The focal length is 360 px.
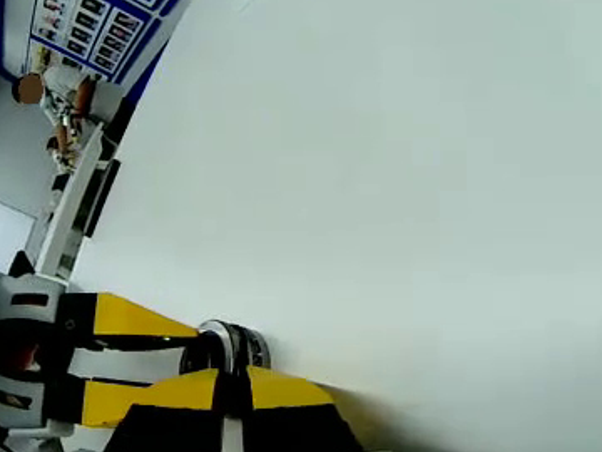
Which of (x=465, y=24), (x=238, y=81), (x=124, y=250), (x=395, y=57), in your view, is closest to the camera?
(x=465, y=24)

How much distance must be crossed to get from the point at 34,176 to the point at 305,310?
469.7 centimetres

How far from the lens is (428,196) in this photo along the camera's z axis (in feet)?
0.372

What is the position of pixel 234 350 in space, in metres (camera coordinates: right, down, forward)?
(-0.023, 0.047, 0.126)

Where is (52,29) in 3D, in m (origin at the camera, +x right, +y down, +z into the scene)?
(-2.238, -1.850, 2.312)

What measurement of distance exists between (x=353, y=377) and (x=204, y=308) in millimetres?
105

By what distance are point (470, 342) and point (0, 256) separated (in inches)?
186.44

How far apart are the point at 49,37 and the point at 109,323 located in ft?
12.223

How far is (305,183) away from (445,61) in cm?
8.5

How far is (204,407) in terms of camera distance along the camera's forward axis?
78 millimetres

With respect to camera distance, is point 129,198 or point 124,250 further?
point 129,198

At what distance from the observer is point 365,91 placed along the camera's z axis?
0.157 metres

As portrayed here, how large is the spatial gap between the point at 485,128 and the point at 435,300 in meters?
0.058

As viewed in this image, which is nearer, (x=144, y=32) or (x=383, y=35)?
(x=383, y=35)

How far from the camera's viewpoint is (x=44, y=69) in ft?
9.459

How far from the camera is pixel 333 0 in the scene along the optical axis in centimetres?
21.4

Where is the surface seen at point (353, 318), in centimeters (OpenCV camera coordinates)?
(1.9, 3.1, 11.7)

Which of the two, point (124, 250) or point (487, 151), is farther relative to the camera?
point (124, 250)

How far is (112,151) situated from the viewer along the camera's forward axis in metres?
1.955

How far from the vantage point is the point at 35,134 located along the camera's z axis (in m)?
3.428

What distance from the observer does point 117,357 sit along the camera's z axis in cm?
25.3

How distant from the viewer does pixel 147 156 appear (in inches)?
16.80

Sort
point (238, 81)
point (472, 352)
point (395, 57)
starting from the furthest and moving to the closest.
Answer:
point (238, 81)
point (395, 57)
point (472, 352)
